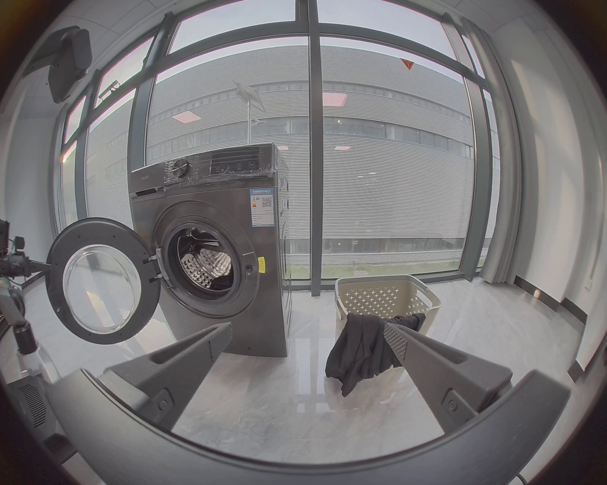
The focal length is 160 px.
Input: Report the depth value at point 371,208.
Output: Point 371,208 sits about 107.3 cm away.
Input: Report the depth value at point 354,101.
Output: Point 354,101 sits about 84.8 cm away.
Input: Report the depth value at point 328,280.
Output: Point 328,280 sits about 123.0 cm away.
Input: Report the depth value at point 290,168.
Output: Point 290,168 sits about 101.5 cm away.
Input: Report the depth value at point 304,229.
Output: Point 304,229 sits about 111.1 cm away.
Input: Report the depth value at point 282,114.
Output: Point 282,114 sits about 92.2 cm away.
